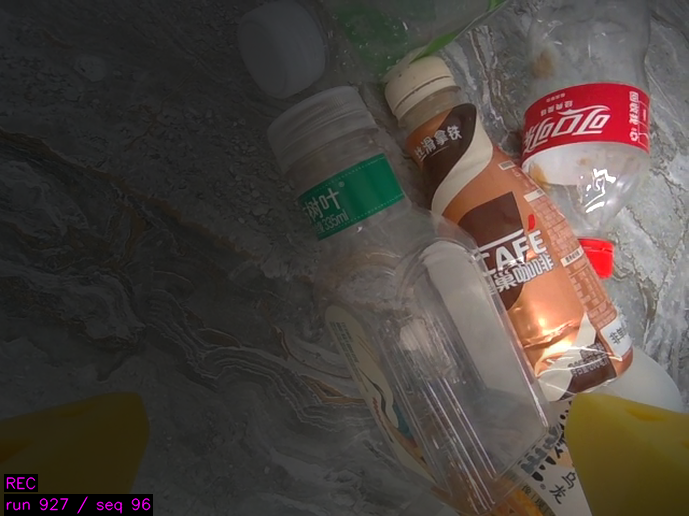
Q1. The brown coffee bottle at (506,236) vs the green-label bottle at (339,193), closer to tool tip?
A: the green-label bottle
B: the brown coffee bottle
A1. A

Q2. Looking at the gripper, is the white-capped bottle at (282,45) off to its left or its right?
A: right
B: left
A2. B

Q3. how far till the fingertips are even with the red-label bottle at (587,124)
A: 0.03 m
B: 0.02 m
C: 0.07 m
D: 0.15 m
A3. D

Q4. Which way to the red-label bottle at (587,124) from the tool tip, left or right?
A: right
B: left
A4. A

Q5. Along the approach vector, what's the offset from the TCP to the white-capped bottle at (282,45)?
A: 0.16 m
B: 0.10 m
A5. B

